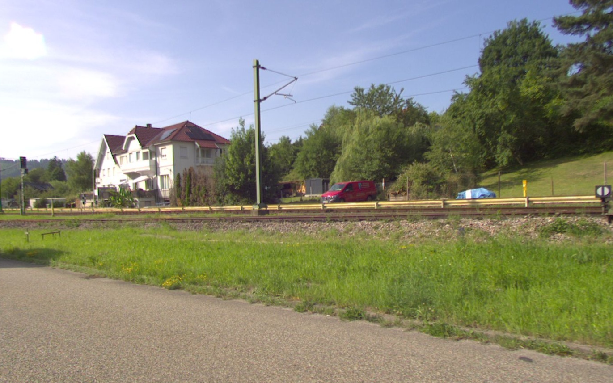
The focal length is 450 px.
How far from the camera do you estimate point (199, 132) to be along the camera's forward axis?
6298 cm

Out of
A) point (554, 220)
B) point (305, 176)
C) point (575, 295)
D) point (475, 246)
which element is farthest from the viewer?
point (305, 176)

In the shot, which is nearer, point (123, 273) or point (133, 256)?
point (123, 273)

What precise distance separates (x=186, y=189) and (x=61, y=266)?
32.9 meters

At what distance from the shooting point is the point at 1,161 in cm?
5600

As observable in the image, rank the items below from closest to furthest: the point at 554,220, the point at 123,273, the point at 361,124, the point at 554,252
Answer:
the point at 554,252
the point at 123,273
the point at 554,220
the point at 361,124

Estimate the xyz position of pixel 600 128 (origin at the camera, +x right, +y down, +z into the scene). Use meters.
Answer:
(26.88, -5.62, 43.27)

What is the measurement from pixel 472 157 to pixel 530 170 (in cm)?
715

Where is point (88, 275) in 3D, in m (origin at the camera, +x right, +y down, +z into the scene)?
(-5.47, 2.05, 10.74)

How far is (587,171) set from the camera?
36510 millimetres

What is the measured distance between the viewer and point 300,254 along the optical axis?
10.4 m

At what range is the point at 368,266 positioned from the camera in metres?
8.25

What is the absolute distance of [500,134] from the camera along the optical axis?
4028 centimetres

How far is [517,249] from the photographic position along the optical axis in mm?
8997

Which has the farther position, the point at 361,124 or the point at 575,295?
the point at 361,124

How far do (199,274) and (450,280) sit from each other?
4859 mm

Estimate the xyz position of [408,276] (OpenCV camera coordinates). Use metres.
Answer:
(1.63, 1.33, 7.22)

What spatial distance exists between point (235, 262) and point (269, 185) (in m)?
30.6

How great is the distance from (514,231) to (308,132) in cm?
4882

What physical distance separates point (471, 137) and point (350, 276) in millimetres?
31729

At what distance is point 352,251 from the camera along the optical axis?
9.92m

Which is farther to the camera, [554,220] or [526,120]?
[526,120]

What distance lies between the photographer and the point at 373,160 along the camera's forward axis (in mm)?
40955
